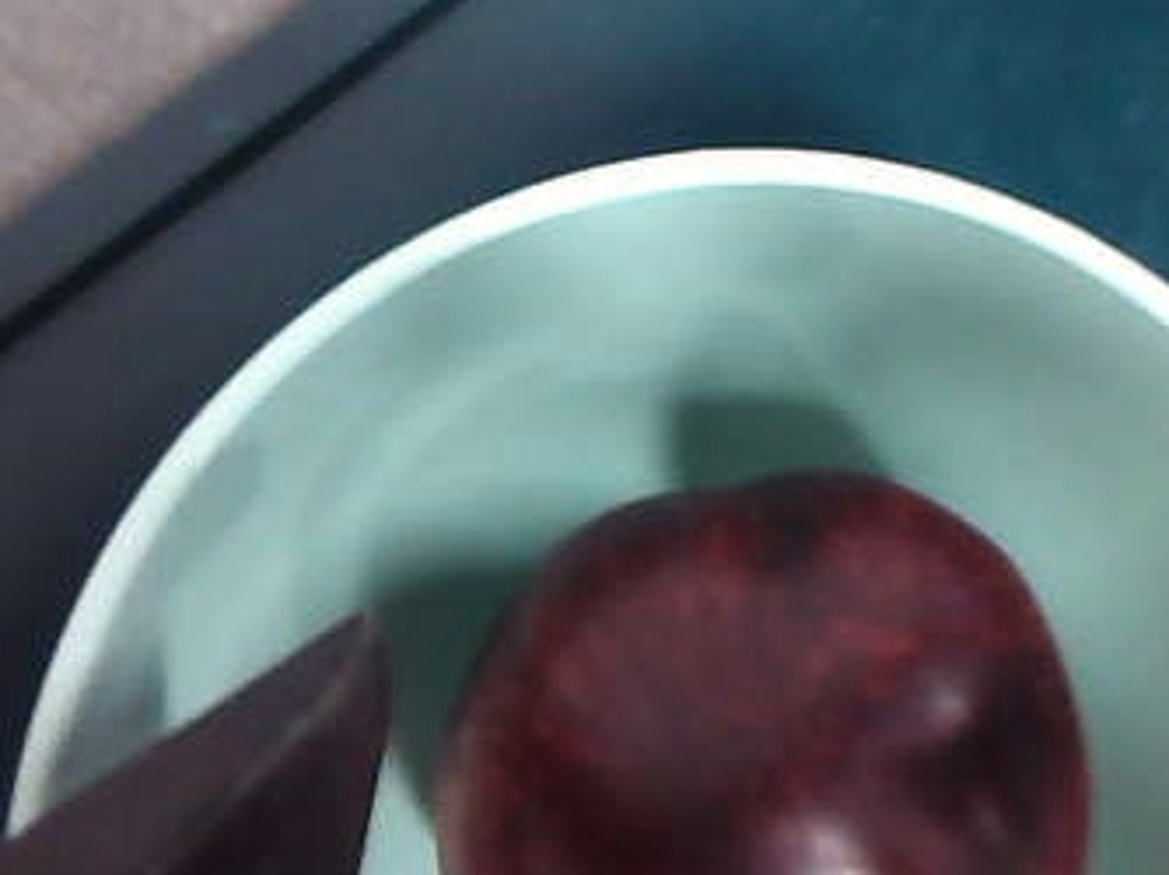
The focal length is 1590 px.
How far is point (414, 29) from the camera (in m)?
0.207
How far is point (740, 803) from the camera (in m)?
0.126
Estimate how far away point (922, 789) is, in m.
0.128
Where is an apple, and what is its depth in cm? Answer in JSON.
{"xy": [764, 768], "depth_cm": 12.7}
